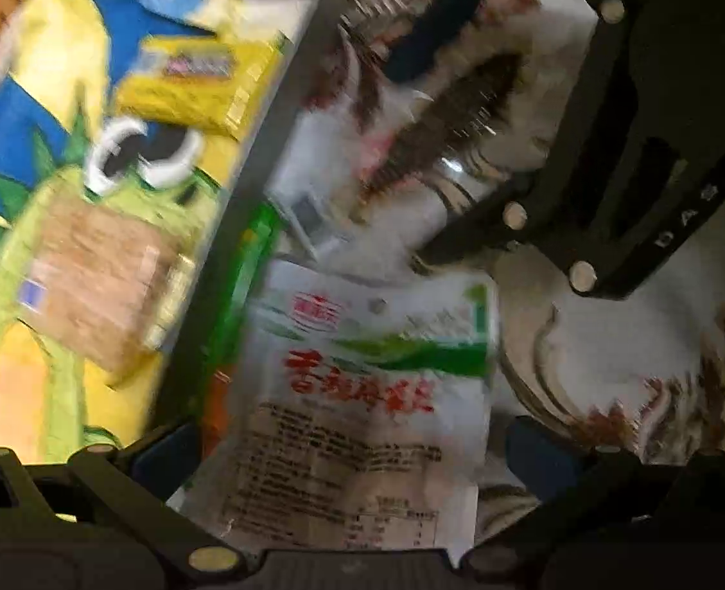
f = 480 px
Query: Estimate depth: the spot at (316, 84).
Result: Somewhere near 223 millimetres.
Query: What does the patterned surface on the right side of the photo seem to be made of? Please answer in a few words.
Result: Printed fabric
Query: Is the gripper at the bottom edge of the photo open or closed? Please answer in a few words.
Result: It is open
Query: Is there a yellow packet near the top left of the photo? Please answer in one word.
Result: Yes
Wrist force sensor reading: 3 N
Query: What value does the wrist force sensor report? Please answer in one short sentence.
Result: The wrist force sensor reports 3 N.
